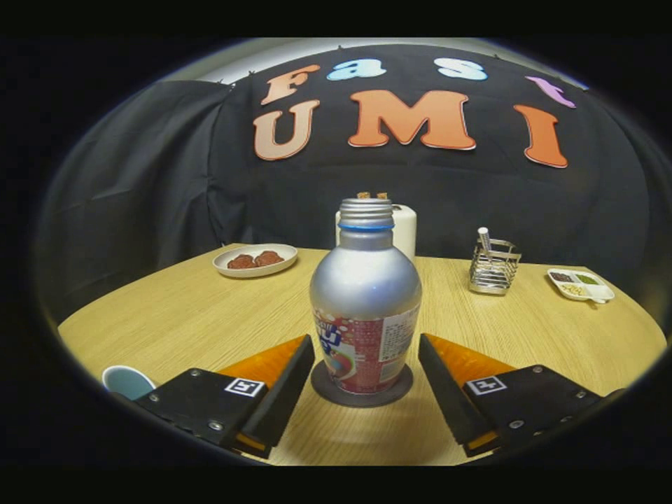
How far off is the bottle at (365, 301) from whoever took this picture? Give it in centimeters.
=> 10.5 cm
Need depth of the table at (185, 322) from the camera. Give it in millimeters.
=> 268 mm
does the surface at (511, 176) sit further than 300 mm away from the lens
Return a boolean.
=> True
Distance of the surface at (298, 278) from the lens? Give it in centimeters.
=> 43.8 cm
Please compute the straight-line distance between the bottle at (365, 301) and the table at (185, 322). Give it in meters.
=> 0.311 m
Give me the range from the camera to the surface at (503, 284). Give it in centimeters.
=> 29.7 cm
